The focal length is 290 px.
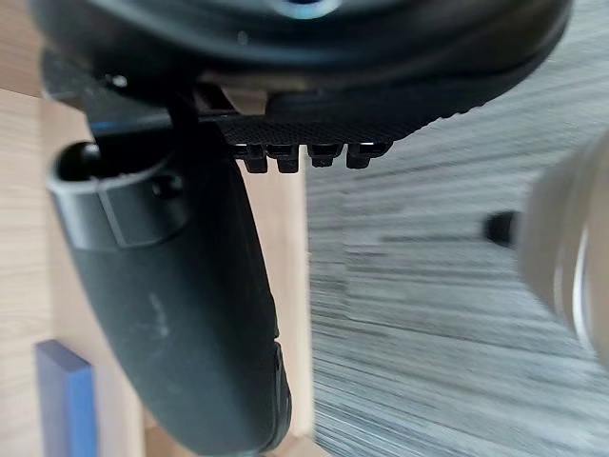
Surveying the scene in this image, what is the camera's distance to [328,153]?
0.11 m

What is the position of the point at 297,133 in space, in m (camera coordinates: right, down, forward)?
(-0.003, -0.025, 0.073)

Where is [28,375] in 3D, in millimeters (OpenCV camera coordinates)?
(-565, 291, 568)

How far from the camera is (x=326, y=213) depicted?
73.6 cm

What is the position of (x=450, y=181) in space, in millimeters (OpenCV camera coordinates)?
(277, -97, 569)

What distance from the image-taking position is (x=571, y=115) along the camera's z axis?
0.46 meters

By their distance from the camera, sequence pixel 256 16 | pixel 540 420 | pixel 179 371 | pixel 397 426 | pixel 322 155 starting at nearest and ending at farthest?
pixel 256 16 → pixel 179 371 → pixel 322 155 → pixel 540 420 → pixel 397 426

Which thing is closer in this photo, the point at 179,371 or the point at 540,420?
the point at 179,371

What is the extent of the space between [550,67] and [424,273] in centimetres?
41.4

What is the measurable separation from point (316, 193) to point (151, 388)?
2.313ft

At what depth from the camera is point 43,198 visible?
58.7 centimetres

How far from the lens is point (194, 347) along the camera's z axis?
0.198 ft

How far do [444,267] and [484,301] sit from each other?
9.0 centimetres

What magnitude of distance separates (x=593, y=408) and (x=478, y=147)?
472 millimetres

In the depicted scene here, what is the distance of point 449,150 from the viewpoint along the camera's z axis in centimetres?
56.9

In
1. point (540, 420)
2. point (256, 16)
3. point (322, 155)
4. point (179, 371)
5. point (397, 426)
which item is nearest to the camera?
point (256, 16)

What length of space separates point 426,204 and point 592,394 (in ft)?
1.34

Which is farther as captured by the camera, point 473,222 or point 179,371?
point 473,222

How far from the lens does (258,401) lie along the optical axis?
3.02 inches

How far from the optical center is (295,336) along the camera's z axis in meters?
0.76

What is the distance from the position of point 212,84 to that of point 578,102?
2.061ft

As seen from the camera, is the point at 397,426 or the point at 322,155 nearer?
the point at 322,155

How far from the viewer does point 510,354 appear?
0.51 meters
